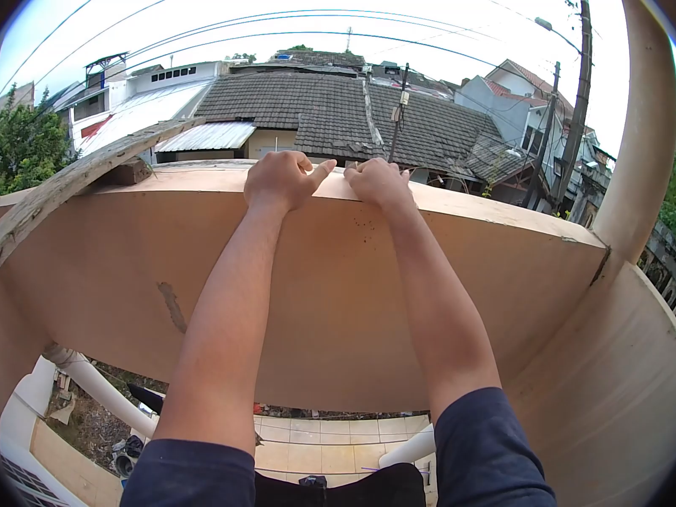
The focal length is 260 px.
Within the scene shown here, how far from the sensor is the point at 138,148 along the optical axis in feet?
1.41

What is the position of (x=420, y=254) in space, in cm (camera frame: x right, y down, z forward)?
(10.3, 0.1, 31.2)

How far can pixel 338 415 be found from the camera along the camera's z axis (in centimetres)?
333.7

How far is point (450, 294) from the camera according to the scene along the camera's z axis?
281mm

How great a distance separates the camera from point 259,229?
29.8 cm

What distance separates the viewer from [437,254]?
12.35 inches

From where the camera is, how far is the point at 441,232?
442mm

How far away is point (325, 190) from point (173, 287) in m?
0.41

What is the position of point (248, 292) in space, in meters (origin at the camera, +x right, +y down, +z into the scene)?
(-0.087, 0.038, 0.241)

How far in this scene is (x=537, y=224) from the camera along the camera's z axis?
0.47 m

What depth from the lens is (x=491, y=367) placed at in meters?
0.24

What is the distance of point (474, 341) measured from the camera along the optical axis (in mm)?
247

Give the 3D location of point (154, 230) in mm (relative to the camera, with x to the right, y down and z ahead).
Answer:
(-366, -45, 421)
